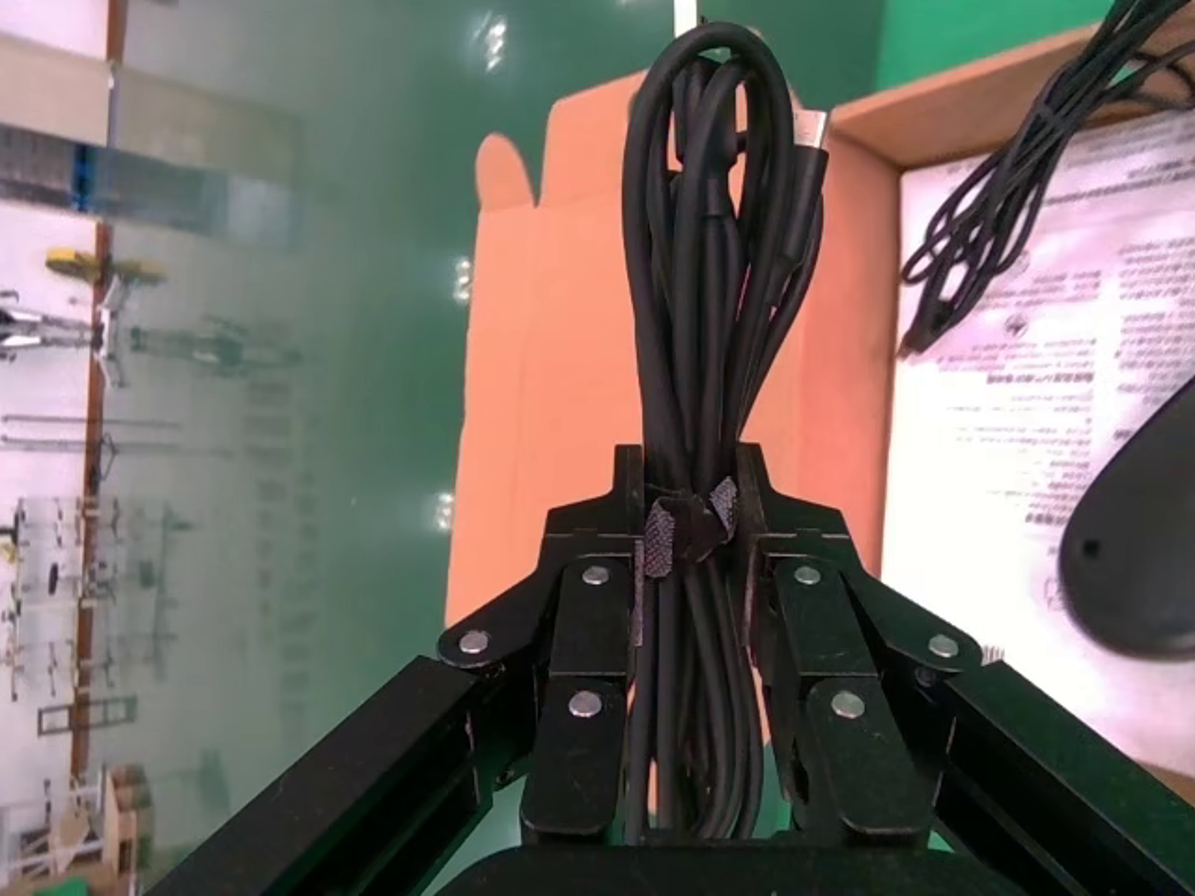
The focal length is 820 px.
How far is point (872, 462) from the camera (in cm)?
33.3
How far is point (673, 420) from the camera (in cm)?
15.4
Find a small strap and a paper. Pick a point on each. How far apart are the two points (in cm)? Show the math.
Small strap: pixel (689, 527), depth ≈ 15.3 cm
Paper: pixel (1057, 392), depth ≈ 28.3 cm
Gap in the image plane ≈ 14.1 cm
Depth gap = 28.3 − 15.3 = 13.0 cm
Distance = √(gap in the image plane² + depth gap²) = √(14.1² + 13.0²) = 19.2 cm
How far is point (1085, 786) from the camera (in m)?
0.086
